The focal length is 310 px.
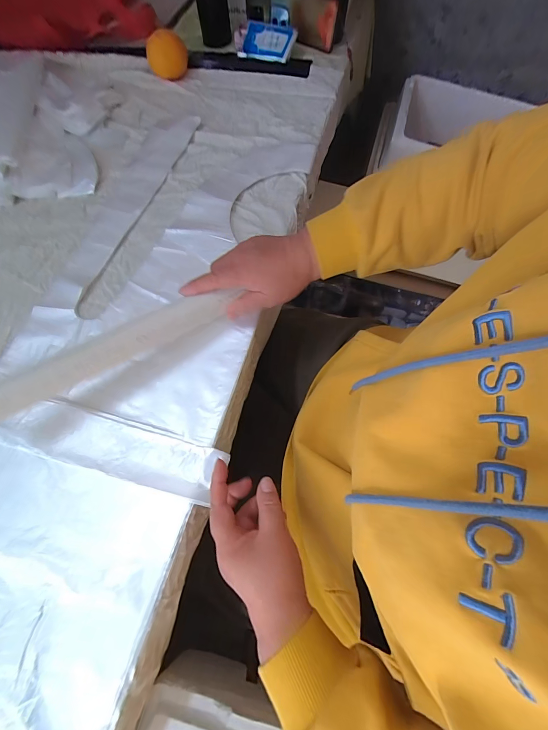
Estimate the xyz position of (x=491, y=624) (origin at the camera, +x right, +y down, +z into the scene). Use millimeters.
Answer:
(96, 115, 138)

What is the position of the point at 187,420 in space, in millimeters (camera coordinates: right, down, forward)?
(-102, 66, 368)

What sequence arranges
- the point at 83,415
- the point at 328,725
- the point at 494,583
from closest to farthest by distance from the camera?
1. the point at 494,583
2. the point at 328,725
3. the point at 83,415

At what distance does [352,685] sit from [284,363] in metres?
0.38

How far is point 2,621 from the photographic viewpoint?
299 millimetres

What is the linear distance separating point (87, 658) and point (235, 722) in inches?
6.88

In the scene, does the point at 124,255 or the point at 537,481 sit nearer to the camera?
the point at 537,481

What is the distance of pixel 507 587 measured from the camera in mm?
140

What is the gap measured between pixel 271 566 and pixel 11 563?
270 millimetres

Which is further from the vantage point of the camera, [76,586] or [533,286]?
[76,586]

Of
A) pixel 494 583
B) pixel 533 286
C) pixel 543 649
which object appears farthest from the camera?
pixel 533 286

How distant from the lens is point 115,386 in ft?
1.26

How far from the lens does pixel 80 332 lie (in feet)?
1.35

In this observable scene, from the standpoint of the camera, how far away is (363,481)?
0.800ft

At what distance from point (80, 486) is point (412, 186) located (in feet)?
1.51

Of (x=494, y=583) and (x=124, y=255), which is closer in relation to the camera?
(x=494, y=583)

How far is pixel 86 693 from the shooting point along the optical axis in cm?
27.4

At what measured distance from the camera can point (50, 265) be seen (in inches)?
18.16

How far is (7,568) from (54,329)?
0.27 m

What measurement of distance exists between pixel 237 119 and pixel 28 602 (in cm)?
74.5

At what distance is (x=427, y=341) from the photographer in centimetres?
24.5

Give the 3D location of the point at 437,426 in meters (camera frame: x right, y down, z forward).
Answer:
(0.111, 0.042, 0.211)

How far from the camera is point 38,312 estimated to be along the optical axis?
42.3cm
